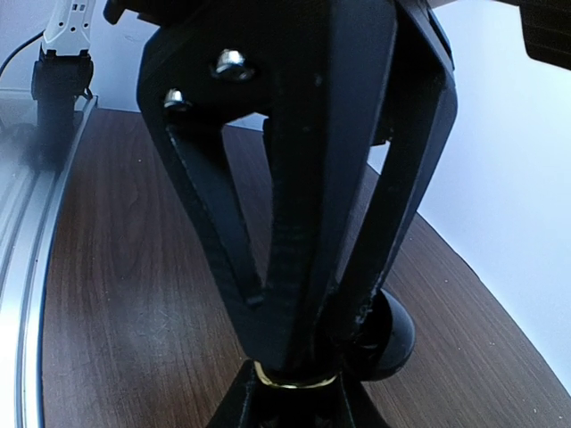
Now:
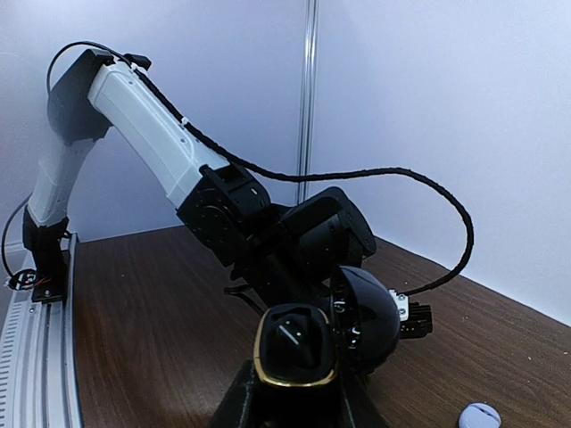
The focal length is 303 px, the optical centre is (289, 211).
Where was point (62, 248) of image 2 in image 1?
[76, 108]
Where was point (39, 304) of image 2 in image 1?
[26, 169]
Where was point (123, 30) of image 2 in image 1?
out of view
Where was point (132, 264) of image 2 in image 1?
[154, 150]
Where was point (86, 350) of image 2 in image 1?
[67, 249]
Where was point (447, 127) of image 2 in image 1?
[540, 144]
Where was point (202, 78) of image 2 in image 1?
out of view
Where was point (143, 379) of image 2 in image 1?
[136, 314]
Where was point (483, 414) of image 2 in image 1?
out of view
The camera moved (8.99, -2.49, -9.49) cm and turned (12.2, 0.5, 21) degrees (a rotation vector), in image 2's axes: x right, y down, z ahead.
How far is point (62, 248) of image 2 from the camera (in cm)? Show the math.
In image 1: (76, 108)
Lens distortion: too large to triangulate
Depth ~ 56.5 cm
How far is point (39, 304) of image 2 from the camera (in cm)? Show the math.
In image 1: (26, 169)
Lens distortion: too large to triangulate
Depth ~ 37.5 cm
